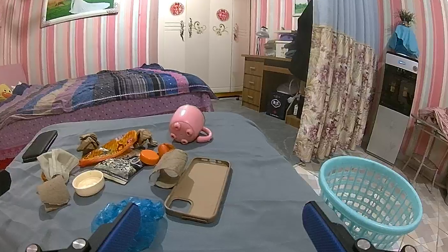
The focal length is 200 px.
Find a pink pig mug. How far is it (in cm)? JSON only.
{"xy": [188, 124], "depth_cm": 42.2}
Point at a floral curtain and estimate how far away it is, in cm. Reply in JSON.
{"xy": [334, 96], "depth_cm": 111.7}
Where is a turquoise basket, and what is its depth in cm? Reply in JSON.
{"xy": [371, 200], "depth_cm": 37.9}
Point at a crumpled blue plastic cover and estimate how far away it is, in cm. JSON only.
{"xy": [149, 227], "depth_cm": 19.4}
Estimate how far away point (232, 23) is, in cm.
271.1
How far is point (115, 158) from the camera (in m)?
0.35
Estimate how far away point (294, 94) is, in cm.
212.9
